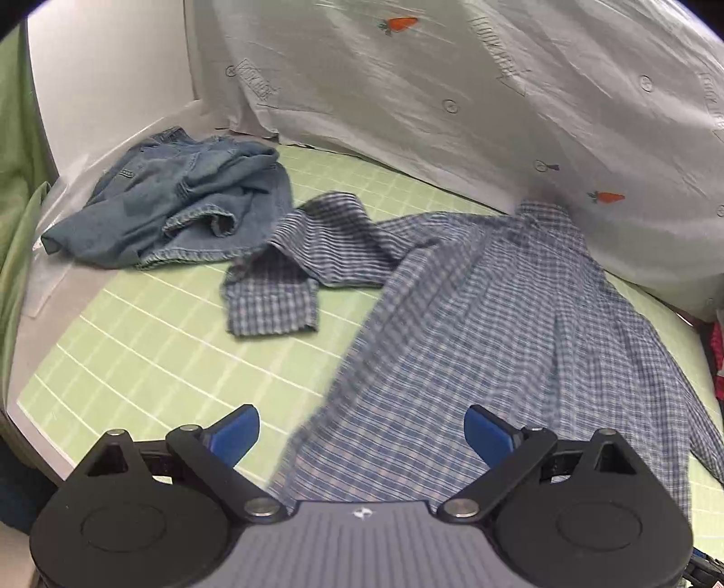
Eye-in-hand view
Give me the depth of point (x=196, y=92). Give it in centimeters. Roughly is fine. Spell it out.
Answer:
Fifty-eight centimetres.
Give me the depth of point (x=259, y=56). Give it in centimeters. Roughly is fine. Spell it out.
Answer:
Fifty centimetres.
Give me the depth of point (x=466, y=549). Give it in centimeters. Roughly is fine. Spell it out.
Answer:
Five centimetres.
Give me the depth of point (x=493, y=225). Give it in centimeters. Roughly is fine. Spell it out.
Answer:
Fifty-two centimetres.
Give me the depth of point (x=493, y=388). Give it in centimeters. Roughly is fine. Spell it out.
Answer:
Thirty-four centimetres.
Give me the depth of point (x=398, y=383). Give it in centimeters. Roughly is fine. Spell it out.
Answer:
Thirty-two centimetres.
